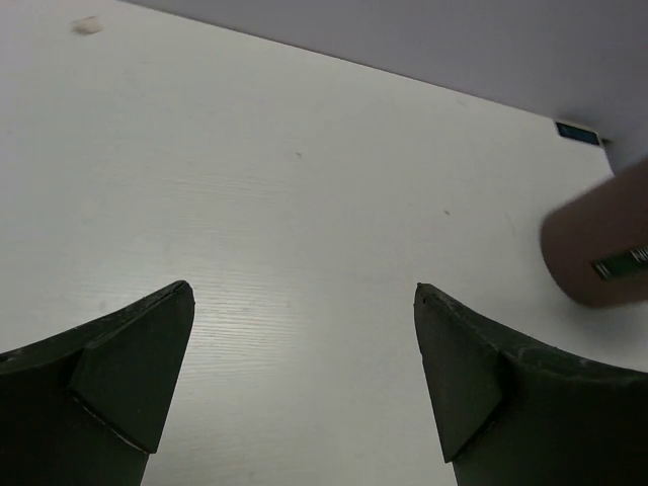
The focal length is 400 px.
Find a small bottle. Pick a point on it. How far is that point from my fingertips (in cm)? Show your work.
Where the fingertips would meet: pixel (302, 291), depth ≈ 14.9 cm
Small bottle: pixel (594, 237), depth ≈ 48.7 cm
Ahead = object depth - fingertip depth = 48.7 - 14.9 = 33.8 cm
Right of the fingertips ≈ 35.0 cm
Down from the fingertips ≈ -2.8 cm
Distance = √(ahead² + right² + down²) = √(33.8² + 35.0² + (-2.8)²) = 48.7 cm
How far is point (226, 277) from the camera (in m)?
0.38
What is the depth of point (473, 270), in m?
0.50
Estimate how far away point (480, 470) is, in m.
0.09
